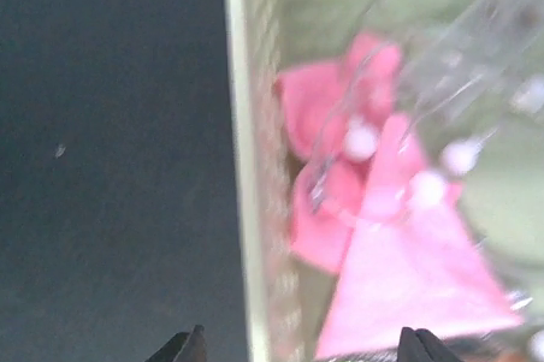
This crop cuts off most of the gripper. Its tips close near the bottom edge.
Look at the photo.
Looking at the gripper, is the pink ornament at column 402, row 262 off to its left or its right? My answer: right.
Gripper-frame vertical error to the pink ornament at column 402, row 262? The gripper should go 4.8 cm down.
